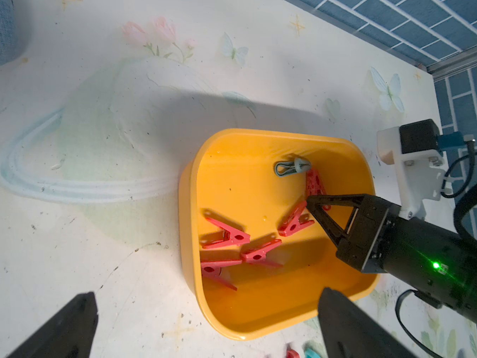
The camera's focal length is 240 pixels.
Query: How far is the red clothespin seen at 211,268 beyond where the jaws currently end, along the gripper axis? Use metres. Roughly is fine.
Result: 0.11 metres
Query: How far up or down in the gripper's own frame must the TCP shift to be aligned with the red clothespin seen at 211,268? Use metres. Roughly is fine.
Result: 0.12 metres down
